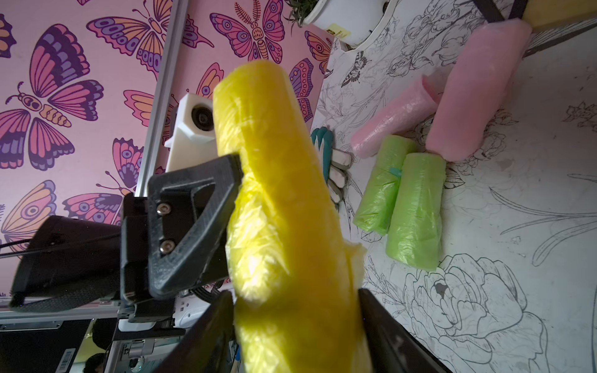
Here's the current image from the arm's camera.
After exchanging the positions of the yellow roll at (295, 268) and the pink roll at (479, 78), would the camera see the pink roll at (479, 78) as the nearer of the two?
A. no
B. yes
B. yes
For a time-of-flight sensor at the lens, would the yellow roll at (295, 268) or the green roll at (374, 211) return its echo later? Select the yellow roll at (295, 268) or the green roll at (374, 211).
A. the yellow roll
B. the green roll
B. the green roll
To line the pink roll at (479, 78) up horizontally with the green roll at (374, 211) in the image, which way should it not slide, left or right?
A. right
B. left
A. right
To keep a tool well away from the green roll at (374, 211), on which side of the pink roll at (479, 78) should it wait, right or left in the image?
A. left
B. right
B. right
